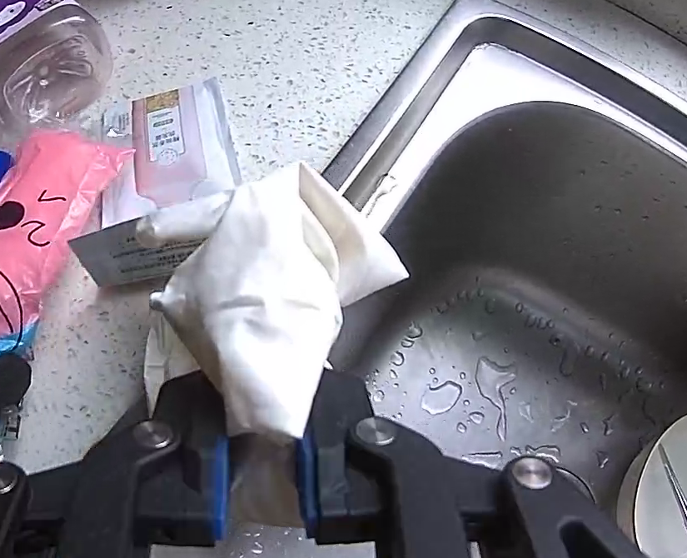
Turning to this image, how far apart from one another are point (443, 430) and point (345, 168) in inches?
8.69

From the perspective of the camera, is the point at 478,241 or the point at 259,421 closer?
the point at 259,421

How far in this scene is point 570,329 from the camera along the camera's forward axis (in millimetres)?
362

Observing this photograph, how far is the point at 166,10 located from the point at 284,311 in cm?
24.1

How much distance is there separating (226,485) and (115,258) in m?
0.124

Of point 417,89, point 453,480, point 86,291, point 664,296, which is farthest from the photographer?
point 664,296

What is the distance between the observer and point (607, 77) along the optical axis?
0.228m

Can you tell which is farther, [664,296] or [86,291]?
[664,296]

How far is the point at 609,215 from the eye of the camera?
0.891 feet

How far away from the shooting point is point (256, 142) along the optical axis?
0.214 m

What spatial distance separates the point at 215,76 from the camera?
0.747 feet

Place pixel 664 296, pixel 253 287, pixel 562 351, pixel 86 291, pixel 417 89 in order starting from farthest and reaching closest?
pixel 562 351 > pixel 664 296 > pixel 417 89 > pixel 86 291 > pixel 253 287

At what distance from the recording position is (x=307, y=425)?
8.6 centimetres

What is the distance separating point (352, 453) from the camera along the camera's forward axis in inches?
3.11

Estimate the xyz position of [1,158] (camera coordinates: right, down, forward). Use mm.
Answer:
(-153, -51, 184)

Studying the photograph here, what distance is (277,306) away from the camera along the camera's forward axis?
94 mm

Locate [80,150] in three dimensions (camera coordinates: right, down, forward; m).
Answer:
(-0.107, -0.051, 0.181)

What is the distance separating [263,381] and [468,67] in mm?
210

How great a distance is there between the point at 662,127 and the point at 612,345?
184 millimetres

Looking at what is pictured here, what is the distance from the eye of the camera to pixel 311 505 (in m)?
0.071

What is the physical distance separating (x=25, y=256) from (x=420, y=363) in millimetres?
276

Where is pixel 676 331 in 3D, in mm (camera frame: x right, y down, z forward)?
(243, 46, 307)
